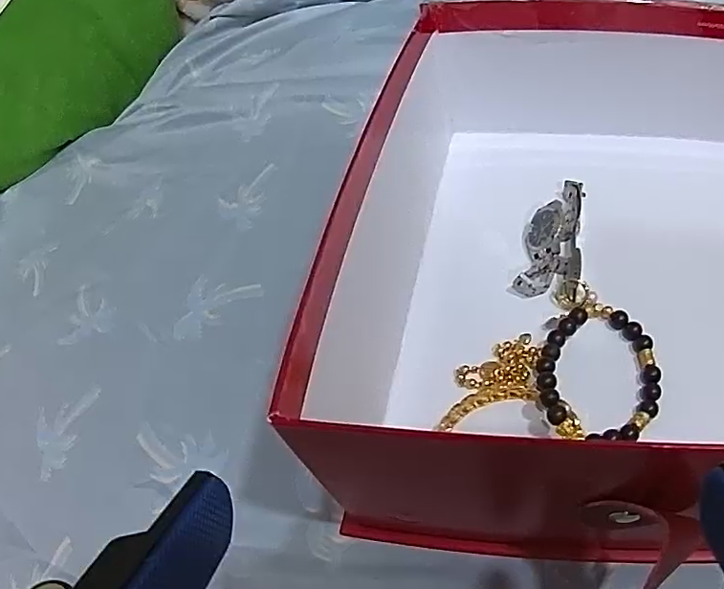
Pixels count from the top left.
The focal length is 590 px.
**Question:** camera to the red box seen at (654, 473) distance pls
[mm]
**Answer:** Roughly 126 mm.

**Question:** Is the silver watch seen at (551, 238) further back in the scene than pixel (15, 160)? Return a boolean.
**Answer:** False

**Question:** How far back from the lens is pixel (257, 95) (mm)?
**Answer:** Roughly 425 mm.

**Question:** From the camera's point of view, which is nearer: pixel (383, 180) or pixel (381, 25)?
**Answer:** Pixel (383, 180).

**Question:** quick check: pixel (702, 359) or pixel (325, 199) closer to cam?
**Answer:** Pixel (702, 359).

